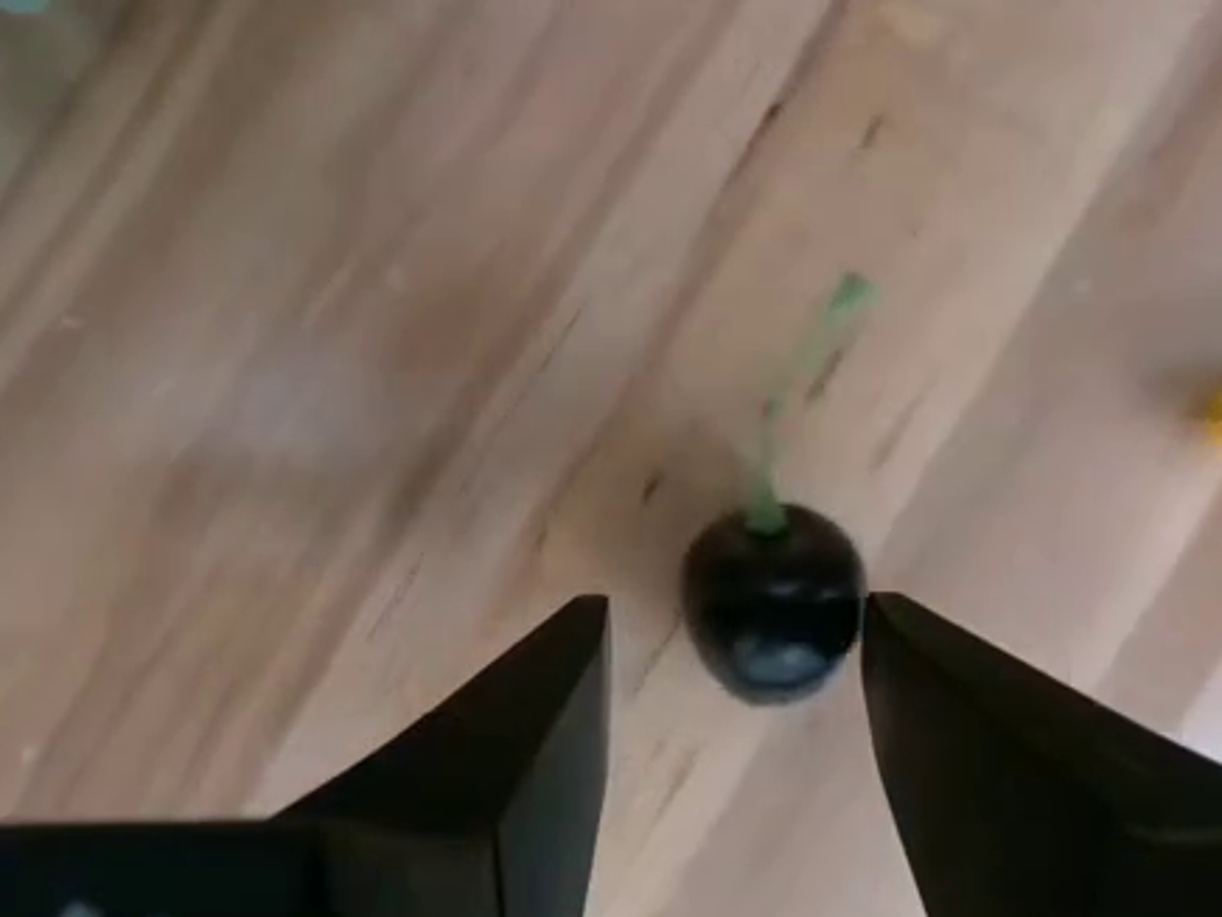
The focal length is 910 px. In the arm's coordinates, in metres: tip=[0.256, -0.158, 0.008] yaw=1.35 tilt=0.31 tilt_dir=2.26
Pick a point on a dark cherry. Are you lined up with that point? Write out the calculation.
Dark cherry: pixel (772, 584)
Where the gripper would land: (748, 629)
Offset right in the image ≈ 0.002 m
Offset up in the image ≈ 0.006 m
Image right, in the arm's axes = (cos(yaw), sin(yaw)) = (cos(1.35), sin(1.35)) = (0.219, 0.976)
Image up, in the arm's axes = (-sin(yaw), cos(yaw)) = (-0.976, 0.219)
Move = offset right × image right + offset up × image up = 0.002 × (0.219, 0.976) + 0.006 × (-0.976, 0.219) = (-0.005, 0.003) m
New position = tip + move = (0.256, -0.158) + (-0.005, 0.003) = (0.251, -0.155) m
Length of the move = √((-0.005)² + 0.003²) = 0.006 m
Lined up (within 0.02 m)? 0.006 < 0.02, so yes
